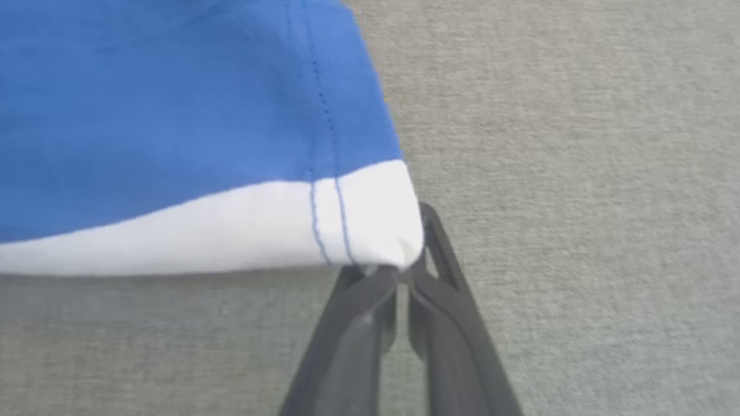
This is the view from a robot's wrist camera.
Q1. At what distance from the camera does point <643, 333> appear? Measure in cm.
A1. 14.2 centimeters

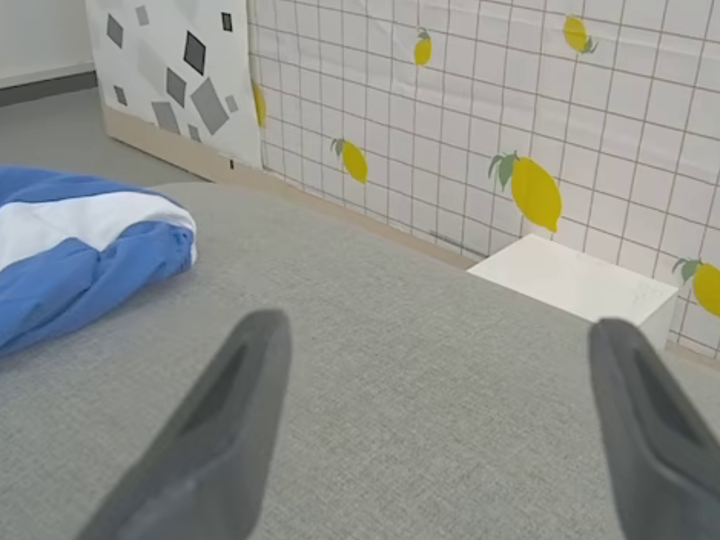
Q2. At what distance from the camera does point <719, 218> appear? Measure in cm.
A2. 84.1 centimeters

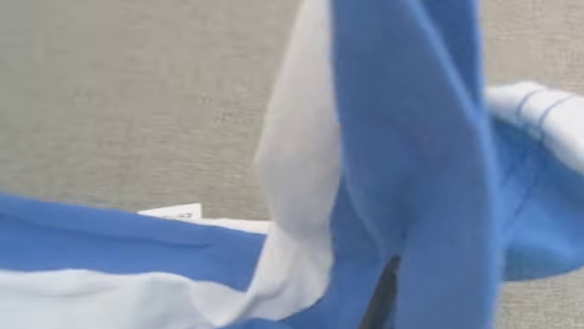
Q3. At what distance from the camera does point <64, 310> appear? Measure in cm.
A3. 18.2 centimeters

